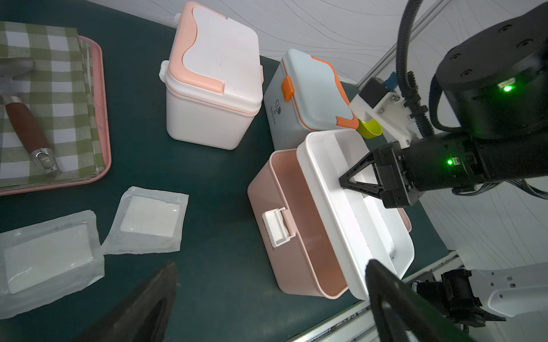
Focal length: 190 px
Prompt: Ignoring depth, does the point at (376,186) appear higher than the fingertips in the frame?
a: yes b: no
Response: a: yes

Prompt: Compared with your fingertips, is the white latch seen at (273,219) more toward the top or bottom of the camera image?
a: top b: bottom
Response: a: top

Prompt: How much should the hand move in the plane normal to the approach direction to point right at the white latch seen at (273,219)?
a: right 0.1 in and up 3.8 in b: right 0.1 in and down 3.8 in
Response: b: right 0.1 in and down 3.8 in

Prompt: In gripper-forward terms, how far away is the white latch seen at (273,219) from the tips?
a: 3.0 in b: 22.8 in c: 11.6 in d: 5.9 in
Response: d: 5.9 in

